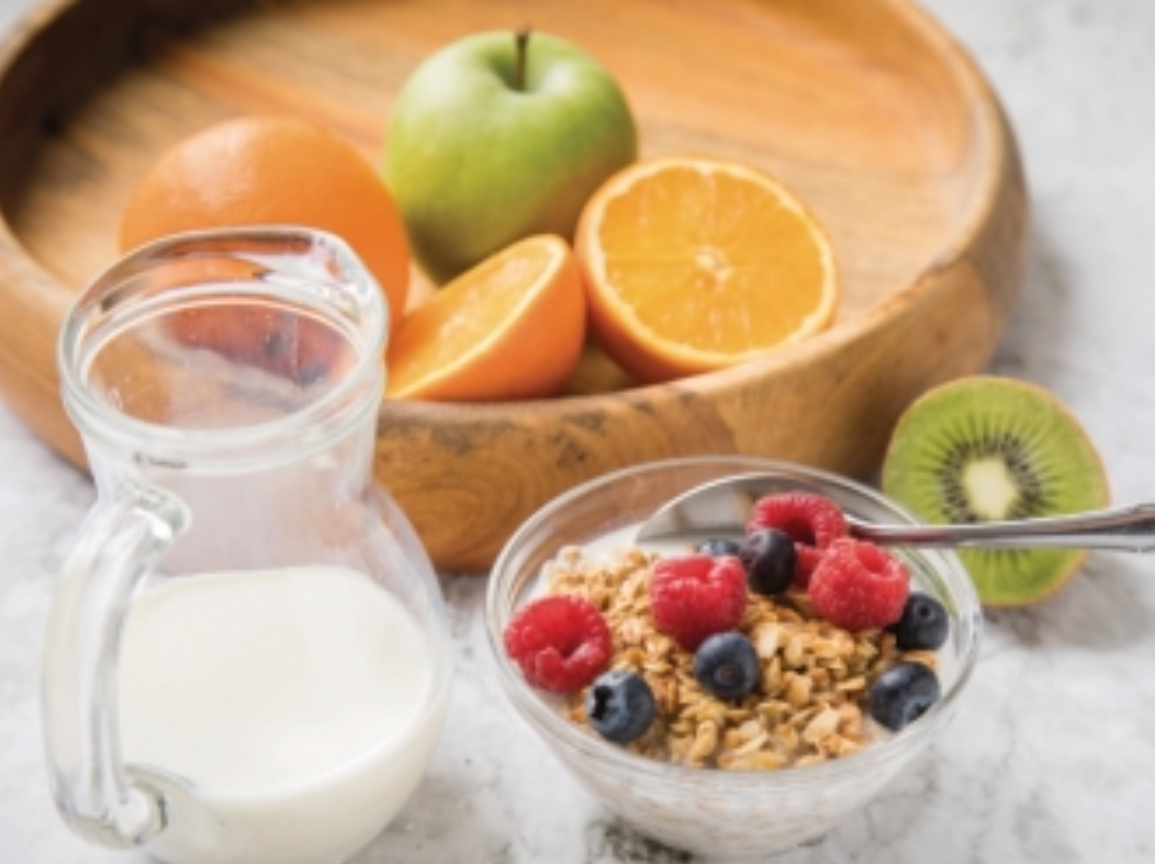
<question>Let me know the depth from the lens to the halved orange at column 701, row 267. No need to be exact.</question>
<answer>26 in</answer>
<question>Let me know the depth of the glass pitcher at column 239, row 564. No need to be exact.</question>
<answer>20 in</answer>
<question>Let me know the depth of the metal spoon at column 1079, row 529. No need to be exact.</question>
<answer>22 in</answer>
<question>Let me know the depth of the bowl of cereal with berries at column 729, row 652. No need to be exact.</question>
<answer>21 in</answer>
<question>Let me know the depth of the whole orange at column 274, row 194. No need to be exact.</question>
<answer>24 in</answer>
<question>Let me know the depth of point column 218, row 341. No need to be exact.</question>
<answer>21 in</answer>
